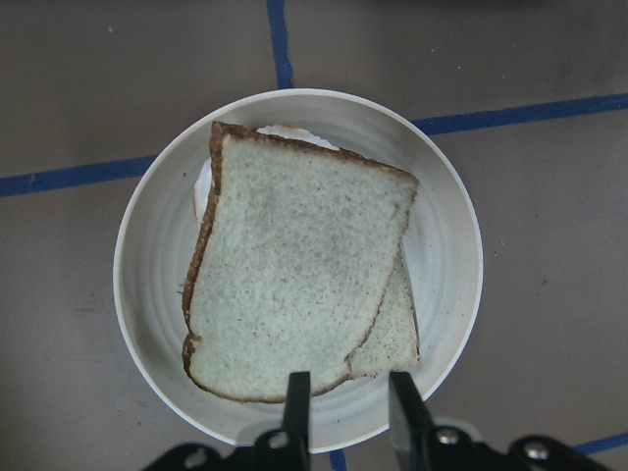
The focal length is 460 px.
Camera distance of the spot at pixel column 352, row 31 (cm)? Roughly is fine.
The depth is 25cm.
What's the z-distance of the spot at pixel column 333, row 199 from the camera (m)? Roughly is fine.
It's roughly 0.22m from the lens.
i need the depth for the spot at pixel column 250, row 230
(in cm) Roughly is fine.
It's roughly 21cm from the lens.
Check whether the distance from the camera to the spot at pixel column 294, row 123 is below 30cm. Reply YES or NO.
YES.
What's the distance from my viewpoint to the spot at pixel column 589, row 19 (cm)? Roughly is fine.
I'd estimate 28cm.
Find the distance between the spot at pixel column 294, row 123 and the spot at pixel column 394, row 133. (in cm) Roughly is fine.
5cm or so.
